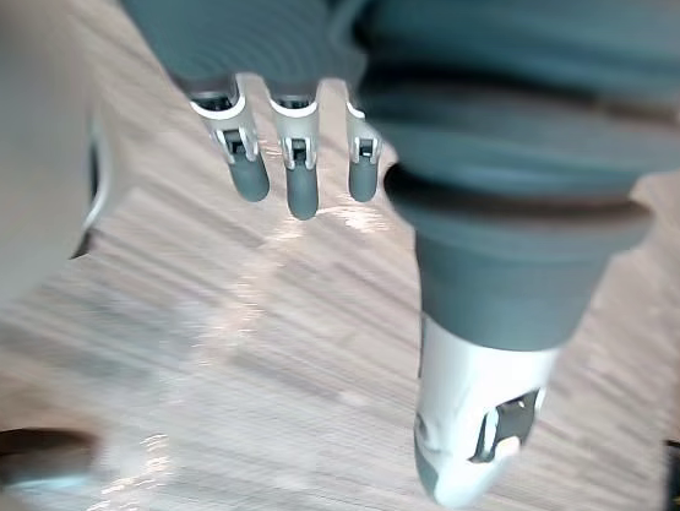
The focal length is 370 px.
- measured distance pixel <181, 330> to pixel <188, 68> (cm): 55.0
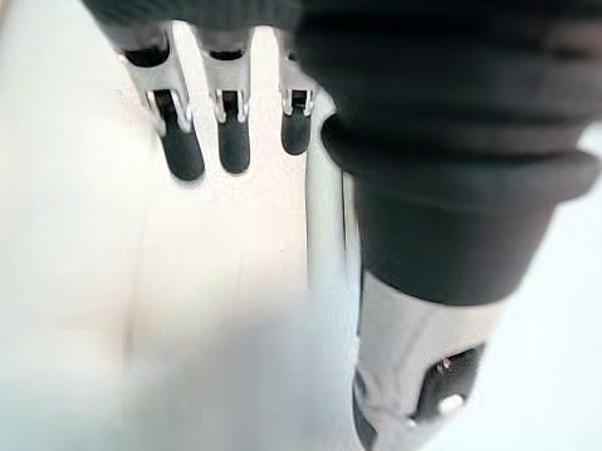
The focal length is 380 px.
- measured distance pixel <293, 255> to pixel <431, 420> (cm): 31.9
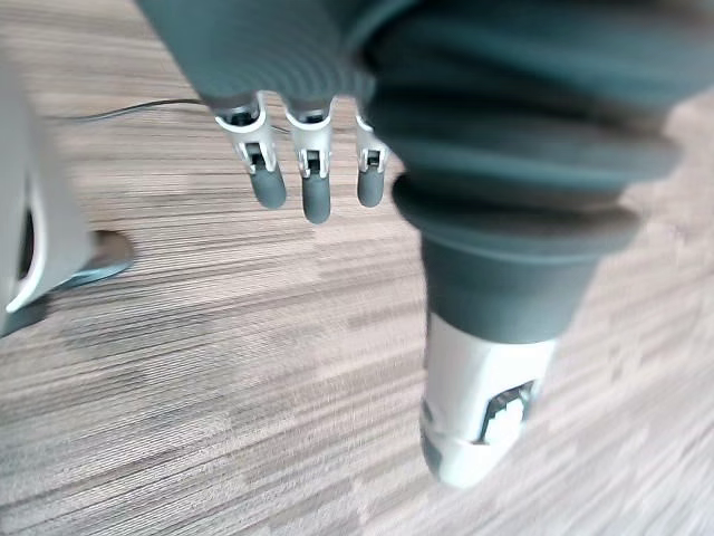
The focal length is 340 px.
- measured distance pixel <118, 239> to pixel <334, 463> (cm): 53.8
